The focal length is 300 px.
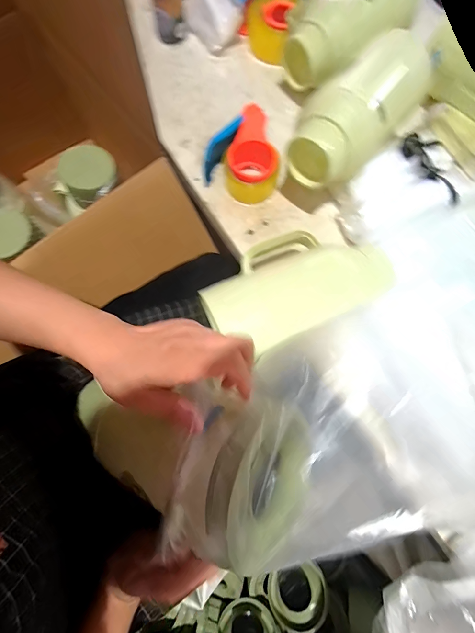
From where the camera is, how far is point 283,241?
439 millimetres

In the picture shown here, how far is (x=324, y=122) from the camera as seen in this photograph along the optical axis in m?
0.415

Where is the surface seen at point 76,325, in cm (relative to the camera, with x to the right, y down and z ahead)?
(-14.5, 0.8, 26.8)

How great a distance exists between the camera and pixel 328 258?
38.7 centimetres

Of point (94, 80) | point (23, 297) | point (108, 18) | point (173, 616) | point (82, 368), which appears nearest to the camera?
point (23, 297)

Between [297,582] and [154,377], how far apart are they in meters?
0.751

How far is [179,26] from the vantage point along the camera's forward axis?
23.97 inches

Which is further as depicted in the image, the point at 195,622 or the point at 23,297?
the point at 195,622

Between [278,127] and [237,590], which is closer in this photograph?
[278,127]

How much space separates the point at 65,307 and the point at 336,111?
422 mm

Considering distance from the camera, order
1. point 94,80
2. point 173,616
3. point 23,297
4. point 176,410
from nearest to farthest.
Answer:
point 176,410 → point 23,297 → point 94,80 → point 173,616

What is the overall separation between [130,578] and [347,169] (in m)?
0.565

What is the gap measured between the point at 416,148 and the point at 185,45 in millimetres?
526

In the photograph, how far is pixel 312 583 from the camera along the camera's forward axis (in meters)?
0.679

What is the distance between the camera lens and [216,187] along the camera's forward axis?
55.0cm

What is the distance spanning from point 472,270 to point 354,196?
23.5 cm

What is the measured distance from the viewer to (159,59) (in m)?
0.640

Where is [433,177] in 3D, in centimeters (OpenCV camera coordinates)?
(33.8, -24.0, 51.3)

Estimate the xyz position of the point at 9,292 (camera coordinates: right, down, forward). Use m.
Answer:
(-0.212, -0.022, 0.276)

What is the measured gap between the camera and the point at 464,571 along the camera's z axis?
36.3cm

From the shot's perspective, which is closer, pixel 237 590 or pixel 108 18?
pixel 108 18

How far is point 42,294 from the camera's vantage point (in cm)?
28.3

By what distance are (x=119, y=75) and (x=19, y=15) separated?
19.9 centimetres
